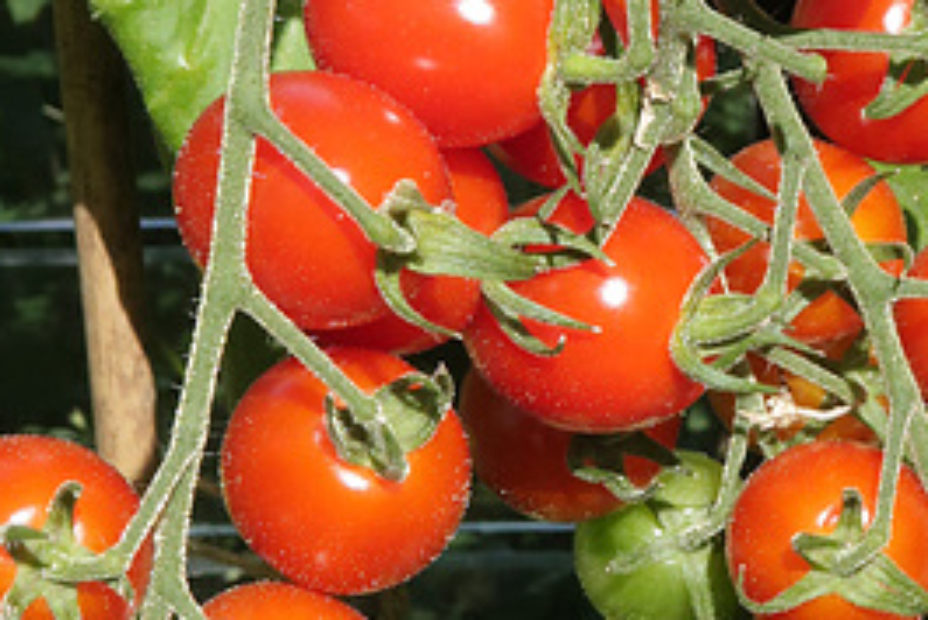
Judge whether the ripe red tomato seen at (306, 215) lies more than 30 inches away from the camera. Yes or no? no
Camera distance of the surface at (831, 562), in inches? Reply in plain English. 14.9 inches or so.
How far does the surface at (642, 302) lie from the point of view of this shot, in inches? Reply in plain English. I'd estimate 15.1 inches.
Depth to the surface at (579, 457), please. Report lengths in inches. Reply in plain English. Roughly 16.5 inches from the viewpoint.
